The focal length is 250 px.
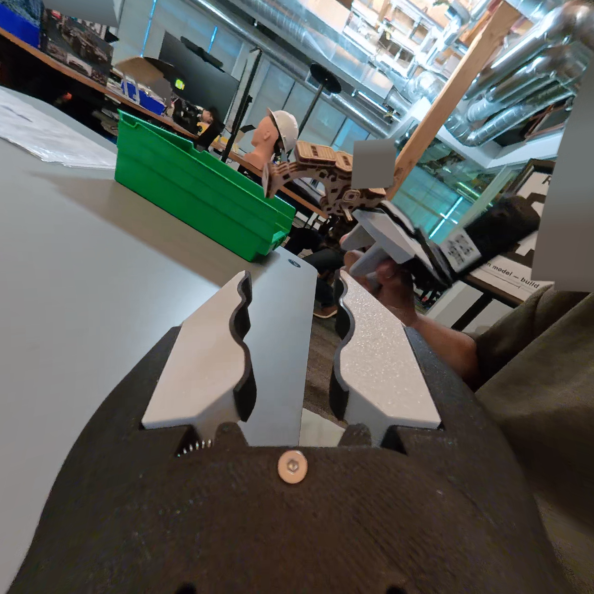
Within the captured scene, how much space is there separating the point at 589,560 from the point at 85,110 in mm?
3411

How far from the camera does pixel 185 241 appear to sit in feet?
1.22

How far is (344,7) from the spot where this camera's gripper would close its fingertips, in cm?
521.1

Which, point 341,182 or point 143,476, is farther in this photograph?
point 341,182

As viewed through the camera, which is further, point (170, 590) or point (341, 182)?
point (341, 182)

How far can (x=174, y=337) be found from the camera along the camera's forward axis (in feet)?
0.29

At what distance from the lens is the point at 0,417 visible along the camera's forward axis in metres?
0.11

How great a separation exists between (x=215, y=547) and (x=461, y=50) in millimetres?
4241

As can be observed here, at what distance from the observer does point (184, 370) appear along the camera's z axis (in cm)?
7.5

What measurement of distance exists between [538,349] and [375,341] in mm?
268

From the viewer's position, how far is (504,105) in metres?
2.56

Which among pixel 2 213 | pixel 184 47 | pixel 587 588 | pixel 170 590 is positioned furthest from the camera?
pixel 184 47

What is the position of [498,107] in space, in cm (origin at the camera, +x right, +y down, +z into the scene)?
(213.5, -200.4, 263.6)

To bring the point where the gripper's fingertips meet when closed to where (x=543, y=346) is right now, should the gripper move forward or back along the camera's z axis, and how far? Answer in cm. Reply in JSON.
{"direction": "forward", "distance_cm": 9.1}

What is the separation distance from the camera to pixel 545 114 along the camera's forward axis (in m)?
2.83

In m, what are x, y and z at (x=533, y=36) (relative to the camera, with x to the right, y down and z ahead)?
(1.646, -1.810, 1.734)

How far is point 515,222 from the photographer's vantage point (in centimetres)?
22.5

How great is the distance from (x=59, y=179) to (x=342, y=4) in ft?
17.61

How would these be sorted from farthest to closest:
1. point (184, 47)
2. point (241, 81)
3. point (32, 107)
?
point (184, 47)
point (241, 81)
point (32, 107)

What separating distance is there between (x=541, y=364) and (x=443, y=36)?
3.47 meters

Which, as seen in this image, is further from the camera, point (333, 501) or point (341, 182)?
point (341, 182)

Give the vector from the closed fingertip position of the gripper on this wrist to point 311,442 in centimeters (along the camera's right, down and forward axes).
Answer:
(1.4, 15.6, 9.1)

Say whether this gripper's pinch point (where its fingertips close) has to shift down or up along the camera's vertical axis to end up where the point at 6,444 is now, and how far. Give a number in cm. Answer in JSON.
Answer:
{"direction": "down", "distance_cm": 7.9}

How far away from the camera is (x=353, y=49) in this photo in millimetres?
3682

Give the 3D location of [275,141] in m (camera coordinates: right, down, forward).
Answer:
(-0.137, -0.988, 1.586)

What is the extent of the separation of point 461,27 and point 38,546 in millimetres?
3405

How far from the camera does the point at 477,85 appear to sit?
235.6cm
